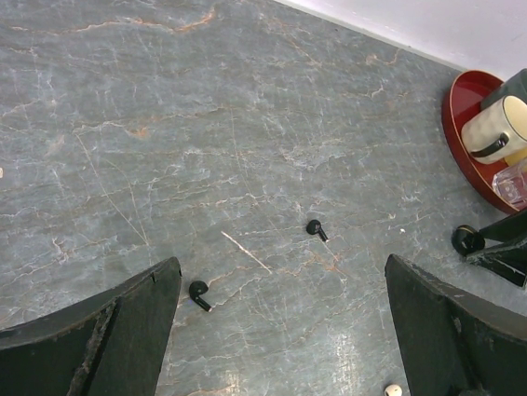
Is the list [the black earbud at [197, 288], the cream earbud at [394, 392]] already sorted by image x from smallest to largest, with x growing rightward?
yes
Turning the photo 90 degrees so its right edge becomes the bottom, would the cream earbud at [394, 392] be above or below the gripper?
below
